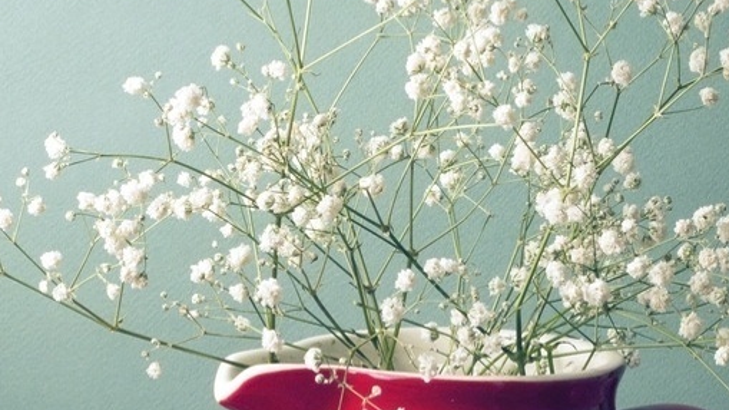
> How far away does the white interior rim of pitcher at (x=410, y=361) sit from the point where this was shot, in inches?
35.8
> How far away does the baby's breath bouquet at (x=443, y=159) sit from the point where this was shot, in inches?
35.3
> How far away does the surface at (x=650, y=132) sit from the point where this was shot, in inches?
41.7
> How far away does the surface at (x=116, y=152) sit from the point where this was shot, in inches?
41.5
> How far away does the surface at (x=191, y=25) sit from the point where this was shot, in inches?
41.5
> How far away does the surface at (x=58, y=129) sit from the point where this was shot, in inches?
41.6
